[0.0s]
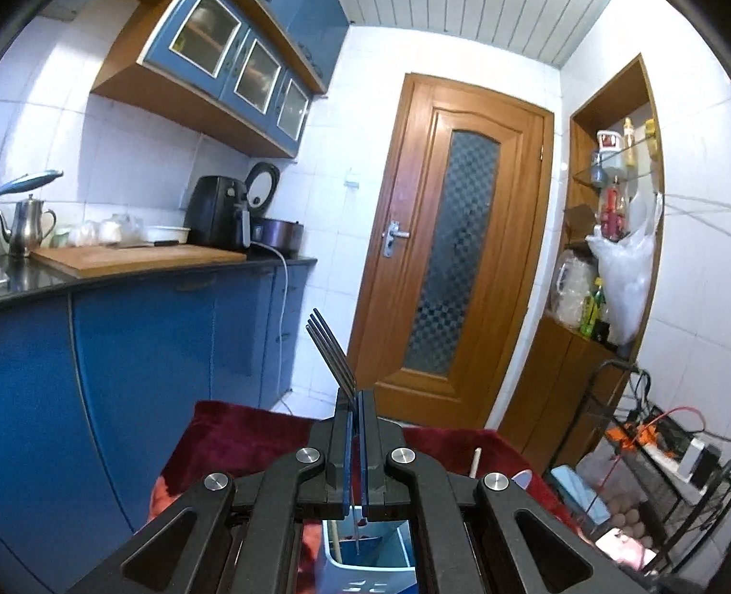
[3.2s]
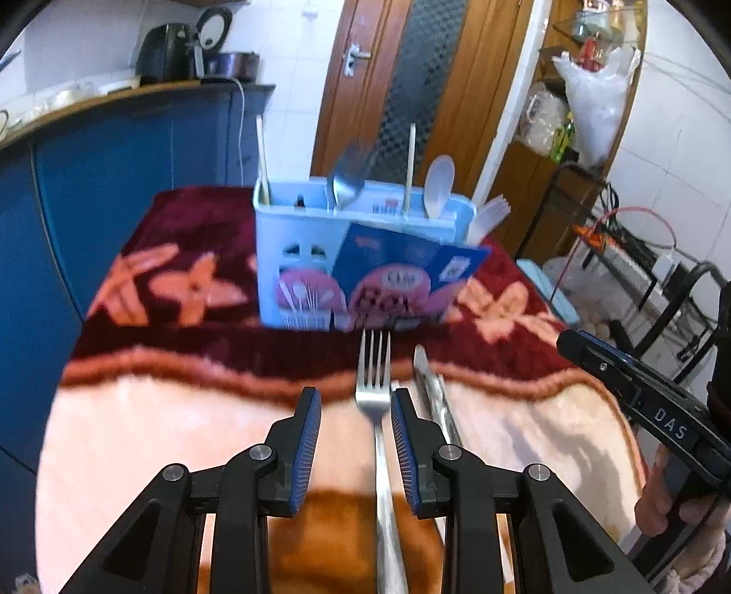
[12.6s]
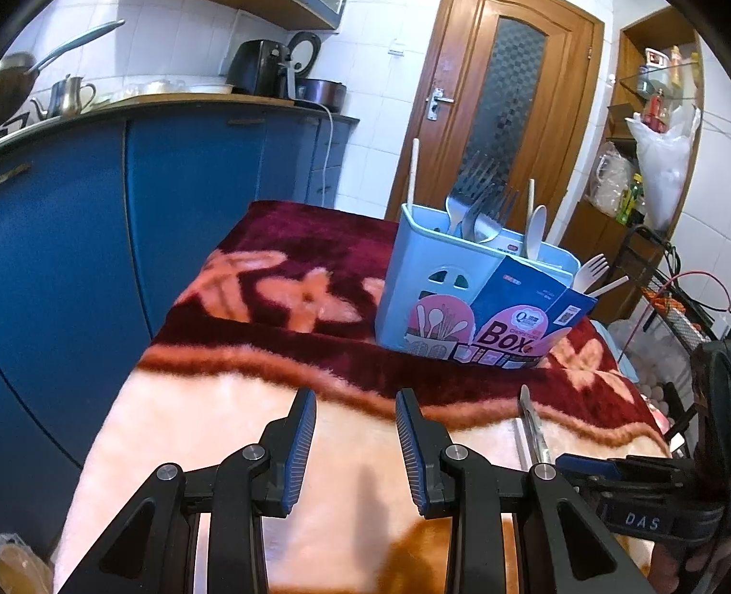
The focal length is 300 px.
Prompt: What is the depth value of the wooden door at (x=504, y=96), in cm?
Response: 107.3 cm.

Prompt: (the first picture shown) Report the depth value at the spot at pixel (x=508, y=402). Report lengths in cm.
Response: 140.8 cm.

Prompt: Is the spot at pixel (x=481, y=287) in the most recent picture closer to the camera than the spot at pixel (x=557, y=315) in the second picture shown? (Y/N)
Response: Y.

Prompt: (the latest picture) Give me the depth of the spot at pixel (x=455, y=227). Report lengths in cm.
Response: 24.3 cm.

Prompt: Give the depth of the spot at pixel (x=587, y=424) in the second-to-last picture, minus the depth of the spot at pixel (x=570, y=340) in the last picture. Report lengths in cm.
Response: -11.7 cm.

